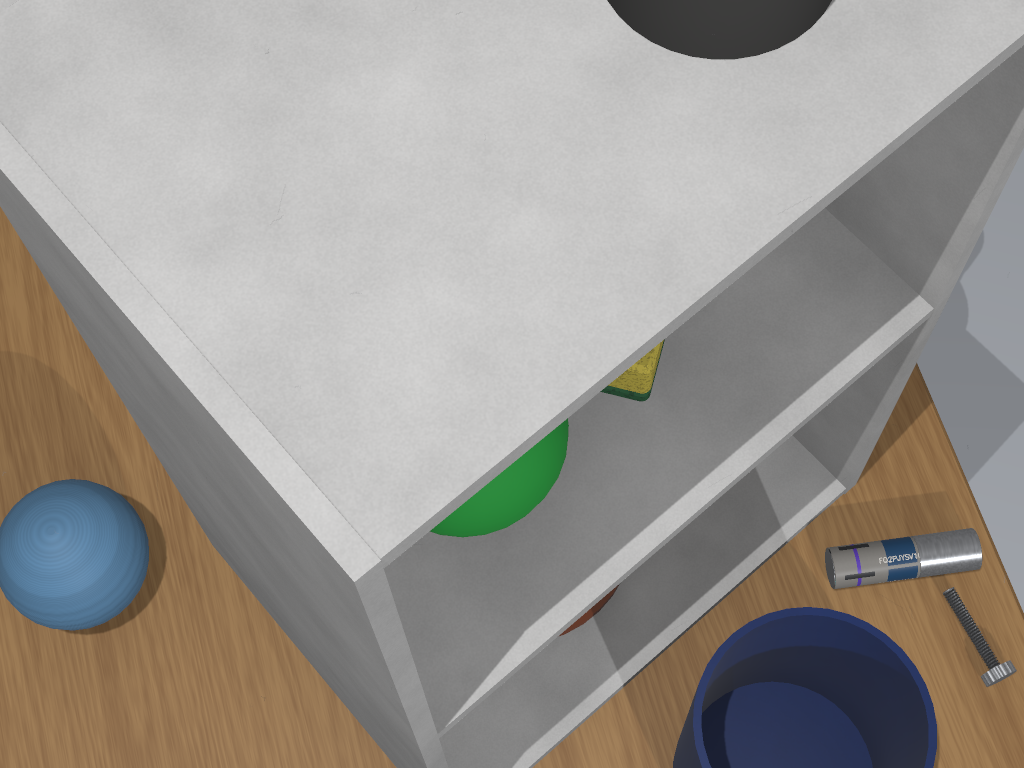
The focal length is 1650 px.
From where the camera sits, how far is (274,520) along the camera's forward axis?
15.76 inches

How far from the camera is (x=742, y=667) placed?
2.190 ft

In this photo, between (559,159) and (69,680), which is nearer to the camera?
(559,159)

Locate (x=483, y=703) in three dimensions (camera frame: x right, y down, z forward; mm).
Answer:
(-12, 136, 704)

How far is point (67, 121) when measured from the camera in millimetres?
388

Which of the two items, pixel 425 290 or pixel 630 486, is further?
pixel 630 486

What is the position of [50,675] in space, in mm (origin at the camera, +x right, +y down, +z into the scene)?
(-201, 127, 720)

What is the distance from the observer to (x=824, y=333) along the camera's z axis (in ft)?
1.85

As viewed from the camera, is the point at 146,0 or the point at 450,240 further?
the point at 146,0

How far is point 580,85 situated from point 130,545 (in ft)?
1.24

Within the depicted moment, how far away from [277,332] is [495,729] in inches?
14.64

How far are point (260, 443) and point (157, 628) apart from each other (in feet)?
1.30

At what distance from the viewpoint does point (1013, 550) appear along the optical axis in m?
1.42

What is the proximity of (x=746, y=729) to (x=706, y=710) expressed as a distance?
0.02 m

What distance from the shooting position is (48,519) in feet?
2.23

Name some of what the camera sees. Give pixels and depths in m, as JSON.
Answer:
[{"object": "ball", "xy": [72, 554], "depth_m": 0.677}, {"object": "battery", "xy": [903, 558], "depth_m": 0.713}]

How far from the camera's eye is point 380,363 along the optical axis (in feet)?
1.19

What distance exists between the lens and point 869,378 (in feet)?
2.12
